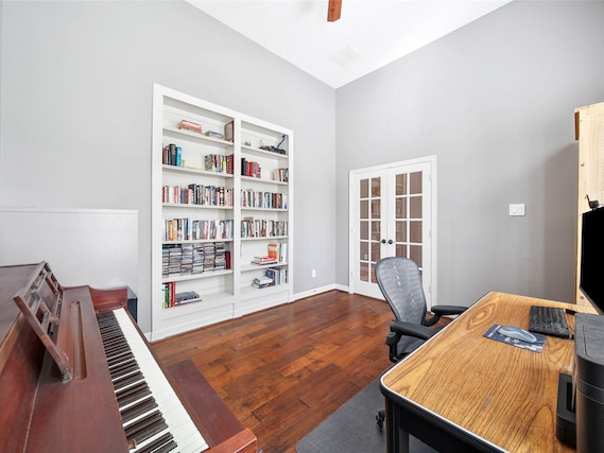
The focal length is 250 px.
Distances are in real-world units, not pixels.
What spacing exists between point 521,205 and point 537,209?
13 cm

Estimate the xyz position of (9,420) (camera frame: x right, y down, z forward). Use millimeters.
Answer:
(-491, 325, 401)

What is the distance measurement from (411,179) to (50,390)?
11.8 feet

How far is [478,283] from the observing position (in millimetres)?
2812

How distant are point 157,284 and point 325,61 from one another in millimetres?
3559

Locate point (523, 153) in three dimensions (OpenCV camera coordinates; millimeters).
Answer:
(2229, -737, 2529)

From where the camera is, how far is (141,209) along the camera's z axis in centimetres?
229

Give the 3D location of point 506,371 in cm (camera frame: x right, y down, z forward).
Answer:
(65, 46, 80)

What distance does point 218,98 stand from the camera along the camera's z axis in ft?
9.18

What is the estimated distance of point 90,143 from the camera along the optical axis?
2037mm

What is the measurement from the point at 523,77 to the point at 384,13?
5.18ft

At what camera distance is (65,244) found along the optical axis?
1692 mm

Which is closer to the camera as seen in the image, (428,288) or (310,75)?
(428,288)

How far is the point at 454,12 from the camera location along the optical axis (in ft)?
8.89

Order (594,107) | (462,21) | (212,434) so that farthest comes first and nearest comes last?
(462,21)
(594,107)
(212,434)

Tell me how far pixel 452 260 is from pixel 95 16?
428 cm

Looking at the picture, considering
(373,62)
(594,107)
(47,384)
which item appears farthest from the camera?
(373,62)

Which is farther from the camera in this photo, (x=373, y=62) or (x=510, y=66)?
(x=373, y=62)

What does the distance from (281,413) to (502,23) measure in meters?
4.14

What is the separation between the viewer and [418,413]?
0.62 metres

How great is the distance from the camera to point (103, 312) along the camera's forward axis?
1.30 meters

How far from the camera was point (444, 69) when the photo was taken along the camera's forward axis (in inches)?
121
